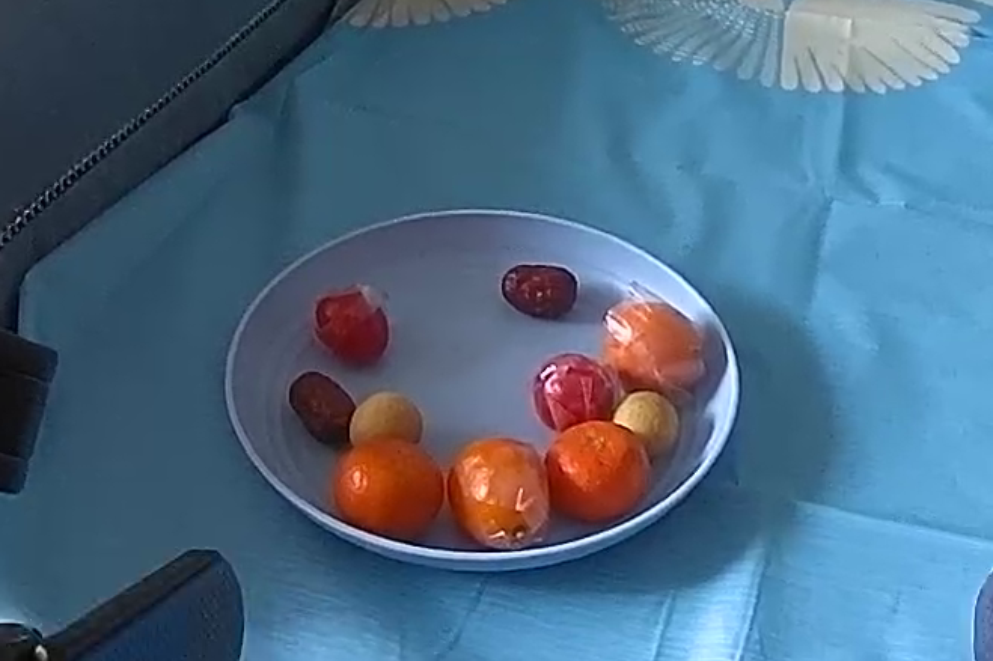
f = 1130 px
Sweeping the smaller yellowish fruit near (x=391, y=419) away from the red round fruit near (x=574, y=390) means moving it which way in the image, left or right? left
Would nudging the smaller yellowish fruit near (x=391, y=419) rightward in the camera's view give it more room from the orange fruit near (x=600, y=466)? no
